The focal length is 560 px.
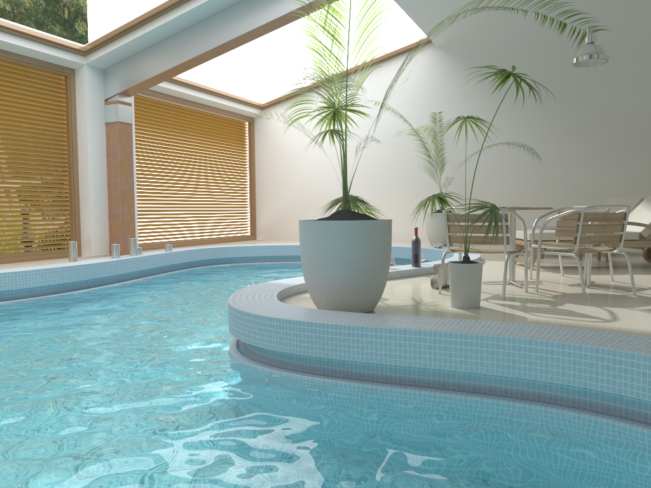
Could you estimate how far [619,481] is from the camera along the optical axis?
6.55 feet

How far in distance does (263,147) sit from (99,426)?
11.7 meters

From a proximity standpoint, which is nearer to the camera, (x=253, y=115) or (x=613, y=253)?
(x=613, y=253)

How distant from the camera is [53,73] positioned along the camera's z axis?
28.6 feet

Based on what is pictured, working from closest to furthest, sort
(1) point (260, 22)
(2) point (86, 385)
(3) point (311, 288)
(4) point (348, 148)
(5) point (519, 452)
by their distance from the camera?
(5) point (519, 452) → (2) point (86, 385) → (3) point (311, 288) → (1) point (260, 22) → (4) point (348, 148)

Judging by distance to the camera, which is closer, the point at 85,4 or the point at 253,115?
the point at 253,115

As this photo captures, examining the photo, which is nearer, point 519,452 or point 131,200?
point 519,452

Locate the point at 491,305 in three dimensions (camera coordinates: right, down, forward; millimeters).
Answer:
(1215, 455, 4137)

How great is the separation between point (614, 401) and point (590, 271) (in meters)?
2.62

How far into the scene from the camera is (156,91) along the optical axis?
10.7 meters

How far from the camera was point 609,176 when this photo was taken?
34.9 ft

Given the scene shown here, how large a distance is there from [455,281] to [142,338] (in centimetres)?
241

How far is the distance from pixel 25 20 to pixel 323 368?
18.9m

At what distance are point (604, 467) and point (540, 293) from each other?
9.09 feet

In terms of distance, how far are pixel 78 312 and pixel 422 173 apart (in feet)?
27.3

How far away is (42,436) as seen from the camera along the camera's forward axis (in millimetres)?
2457

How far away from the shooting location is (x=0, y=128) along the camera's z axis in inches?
320

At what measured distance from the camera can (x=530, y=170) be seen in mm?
11230

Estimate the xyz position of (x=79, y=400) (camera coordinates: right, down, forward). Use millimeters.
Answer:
(-1272, 811, 2918)

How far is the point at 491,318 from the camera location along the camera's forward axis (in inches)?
144

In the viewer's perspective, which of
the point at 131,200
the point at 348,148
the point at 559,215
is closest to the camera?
the point at 559,215

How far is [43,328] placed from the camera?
188 inches

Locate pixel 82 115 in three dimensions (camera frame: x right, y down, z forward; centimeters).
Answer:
(-387, -205, 897)
